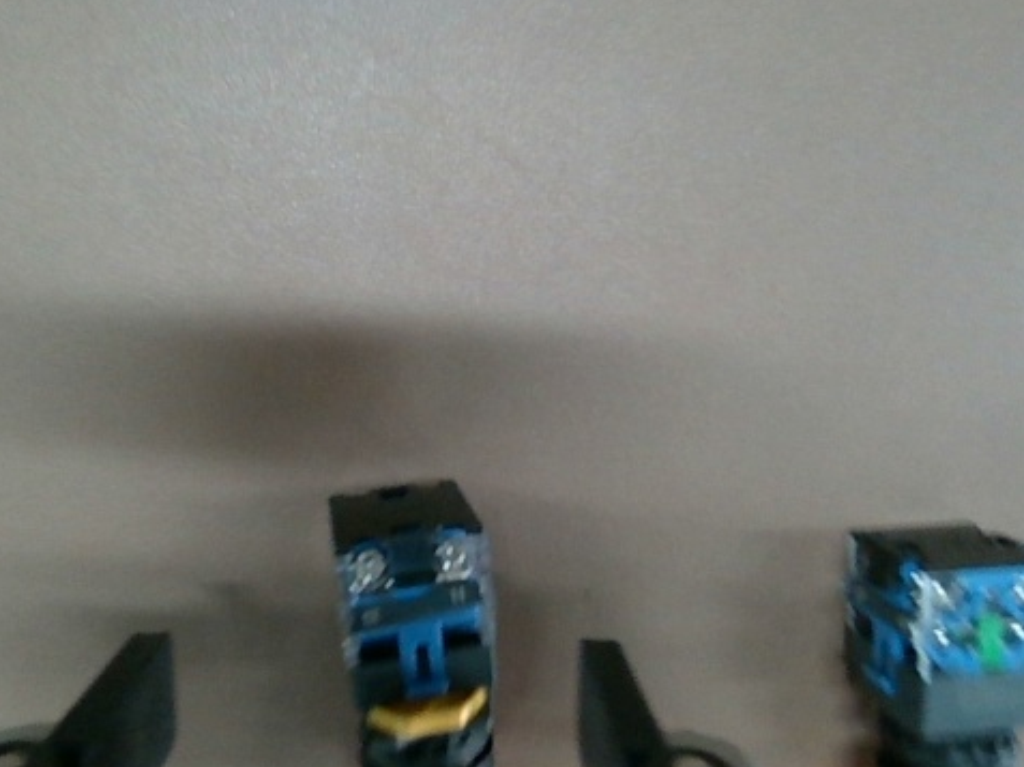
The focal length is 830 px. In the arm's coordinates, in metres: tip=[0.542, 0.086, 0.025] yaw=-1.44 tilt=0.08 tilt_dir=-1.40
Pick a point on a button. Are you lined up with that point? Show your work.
Button: pixel (415, 712)
Going straight down, the gripper lands at: (382, 671)
Gap right in the image ~ 0.006 m
Gap up in the image ~ -0.008 m
Image right, in the arm's axes = (cos(yaw), sin(yaw)) = (cos(-1.44), sin(-1.44)) = (0.130, -0.991)
Image up, in the arm's axes = (-sin(yaw), cos(yaw)) = (0.991, 0.130)
Move = gap right * image right + gap up * image up = 0.006 * (0.130, -0.991) + (-0.008) * (0.991, 0.130) = (-0.007, -0.007) m
Goal = tip + move = (0.542, 0.086) + (-0.007, -0.007) = (0.535, 0.079) m
Distance to move = sqrt((-0.007)**2 + (-0.007)**2) = 0.010 m
Lined up (within 0.02 m)? 0.010 < 0.02, so yes
